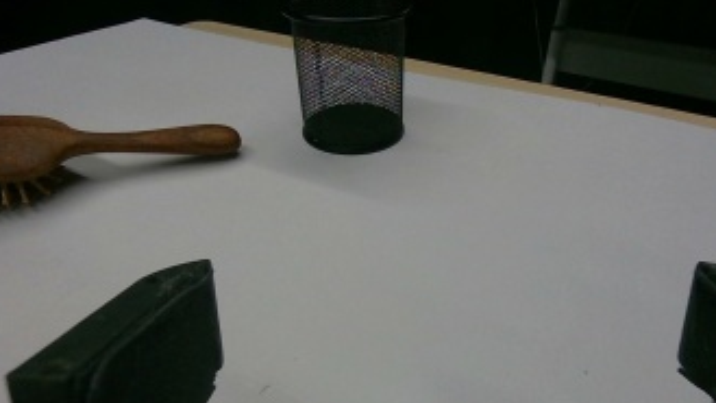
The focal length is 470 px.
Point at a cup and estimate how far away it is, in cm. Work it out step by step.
Location: (353, 75)
Edge pixels: (297, 70), (403, 70)
Size in the image = 403 − 297 = 106 px
Real size ≈ 7.7 cm
Depth = focal length × real size ÷ size in the image = 470 × 7.7 ÷ 106 = 34.1 cm
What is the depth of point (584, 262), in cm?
27.1
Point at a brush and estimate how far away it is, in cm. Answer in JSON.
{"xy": [57, 149], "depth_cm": 29.5}
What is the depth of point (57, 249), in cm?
26.9
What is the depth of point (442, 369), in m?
0.21
